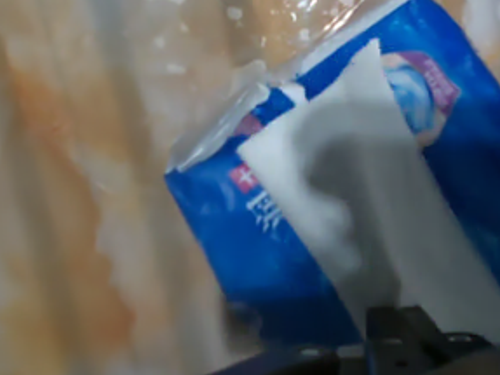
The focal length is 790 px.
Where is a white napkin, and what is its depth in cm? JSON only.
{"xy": [333, 157], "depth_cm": 20.9}
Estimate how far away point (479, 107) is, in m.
0.23
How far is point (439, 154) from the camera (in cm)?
23.4
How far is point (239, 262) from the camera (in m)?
0.25
